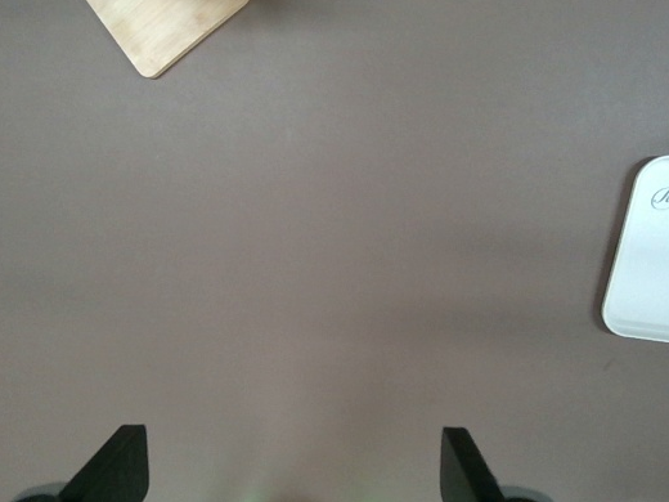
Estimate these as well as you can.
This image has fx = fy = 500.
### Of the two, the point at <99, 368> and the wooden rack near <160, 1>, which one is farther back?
The point at <99, 368>.

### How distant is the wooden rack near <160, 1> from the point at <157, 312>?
375 mm.

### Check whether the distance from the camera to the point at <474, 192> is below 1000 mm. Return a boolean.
True

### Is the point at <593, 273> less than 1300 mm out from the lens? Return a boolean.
True

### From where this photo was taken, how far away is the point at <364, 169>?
603 mm.

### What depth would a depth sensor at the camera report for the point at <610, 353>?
631 mm.

